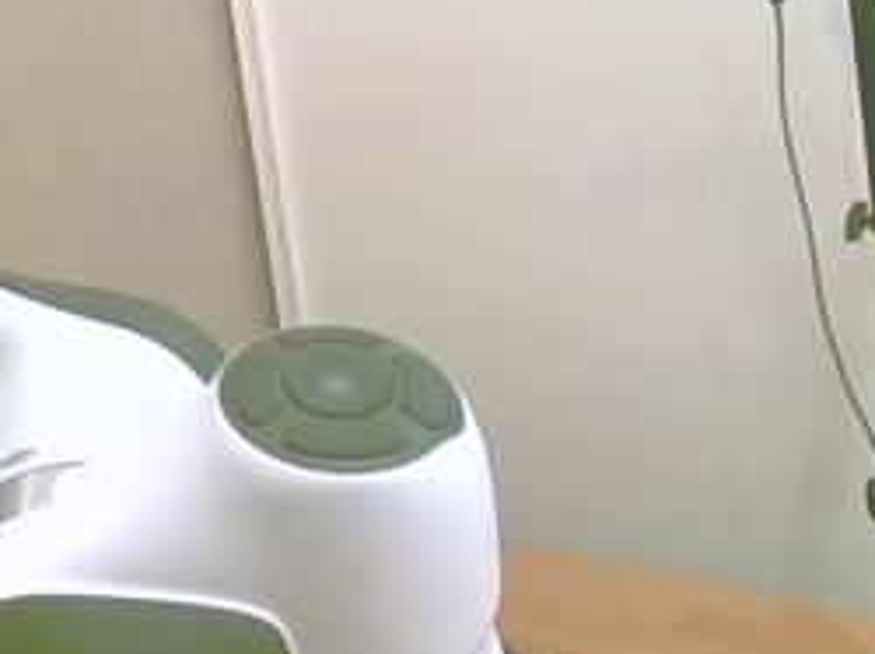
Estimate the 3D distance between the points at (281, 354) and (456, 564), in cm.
8.0
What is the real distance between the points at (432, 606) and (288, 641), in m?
0.043
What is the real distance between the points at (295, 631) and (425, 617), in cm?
3.8
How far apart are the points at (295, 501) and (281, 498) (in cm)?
0.4
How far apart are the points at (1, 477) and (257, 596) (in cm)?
9.5
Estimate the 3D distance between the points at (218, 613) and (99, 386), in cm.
10.2
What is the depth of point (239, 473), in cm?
37.7
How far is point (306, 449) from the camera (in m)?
0.373
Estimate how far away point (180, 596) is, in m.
0.386
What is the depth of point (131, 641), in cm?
38.0
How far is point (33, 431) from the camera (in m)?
0.438
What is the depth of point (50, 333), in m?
0.471
